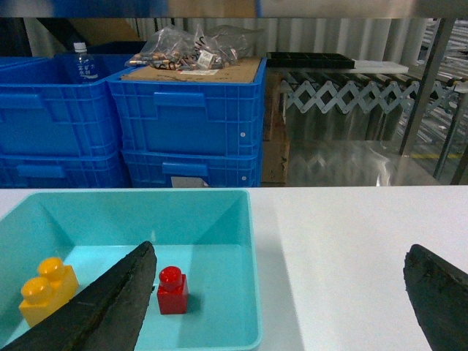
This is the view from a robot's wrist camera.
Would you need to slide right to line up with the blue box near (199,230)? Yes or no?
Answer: no
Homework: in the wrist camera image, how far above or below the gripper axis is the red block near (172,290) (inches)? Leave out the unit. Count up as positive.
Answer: -8.2
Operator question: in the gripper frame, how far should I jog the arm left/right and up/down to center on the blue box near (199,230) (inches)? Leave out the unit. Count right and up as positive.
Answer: -2.9, -8.7
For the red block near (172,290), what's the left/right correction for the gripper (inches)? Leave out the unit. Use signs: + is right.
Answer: -3.4
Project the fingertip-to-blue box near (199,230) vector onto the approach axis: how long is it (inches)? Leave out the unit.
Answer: 10.9
